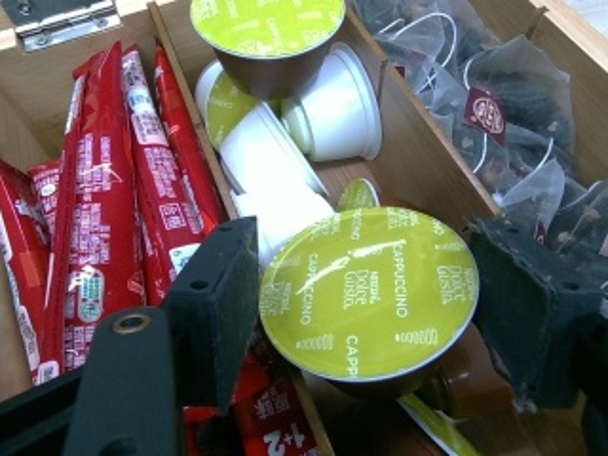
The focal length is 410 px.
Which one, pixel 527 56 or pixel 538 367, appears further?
pixel 527 56

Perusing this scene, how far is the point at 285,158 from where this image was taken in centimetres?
15.7

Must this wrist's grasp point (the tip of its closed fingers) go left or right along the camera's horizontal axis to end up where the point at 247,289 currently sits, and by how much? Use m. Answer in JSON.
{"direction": "left", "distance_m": 0.028}

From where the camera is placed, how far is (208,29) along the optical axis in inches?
5.42

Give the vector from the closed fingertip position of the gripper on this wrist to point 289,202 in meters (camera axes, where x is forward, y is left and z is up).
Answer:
(0.035, 0.021, 0.017)

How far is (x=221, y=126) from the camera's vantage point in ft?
0.591

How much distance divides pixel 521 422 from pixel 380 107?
12.7cm

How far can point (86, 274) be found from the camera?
10.8 cm

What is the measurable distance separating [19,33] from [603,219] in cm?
22.8

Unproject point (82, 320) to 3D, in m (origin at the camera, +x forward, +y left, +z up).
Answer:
(0.103, 0.053, -0.022)

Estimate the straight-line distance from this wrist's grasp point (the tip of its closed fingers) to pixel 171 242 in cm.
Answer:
5.5

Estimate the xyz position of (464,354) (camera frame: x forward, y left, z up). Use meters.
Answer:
(0.116, -0.046, -0.036)

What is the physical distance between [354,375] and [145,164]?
0.100m

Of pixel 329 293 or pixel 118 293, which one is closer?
pixel 329 293

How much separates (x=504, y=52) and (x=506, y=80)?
11 mm

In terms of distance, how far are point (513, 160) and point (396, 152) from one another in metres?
0.044

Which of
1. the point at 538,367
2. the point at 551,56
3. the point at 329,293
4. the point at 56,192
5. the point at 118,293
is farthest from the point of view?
the point at 551,56

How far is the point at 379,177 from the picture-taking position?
192mm

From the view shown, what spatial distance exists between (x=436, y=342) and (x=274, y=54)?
0.101m

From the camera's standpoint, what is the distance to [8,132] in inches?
6.43

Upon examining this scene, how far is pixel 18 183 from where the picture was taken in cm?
13.3

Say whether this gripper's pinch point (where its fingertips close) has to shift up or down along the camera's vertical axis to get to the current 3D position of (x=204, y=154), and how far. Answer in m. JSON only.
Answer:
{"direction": "up", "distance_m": 0.032}

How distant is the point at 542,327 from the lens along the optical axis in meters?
0.066

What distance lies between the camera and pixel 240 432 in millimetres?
120

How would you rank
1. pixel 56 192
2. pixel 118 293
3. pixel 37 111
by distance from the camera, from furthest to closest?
pixel 37 111 > pixel 56 192 > pixel 118 293

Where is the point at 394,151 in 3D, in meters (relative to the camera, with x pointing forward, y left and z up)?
(0.164, -0.037, 0.031)

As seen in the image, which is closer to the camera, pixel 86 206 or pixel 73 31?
pixel 86 206
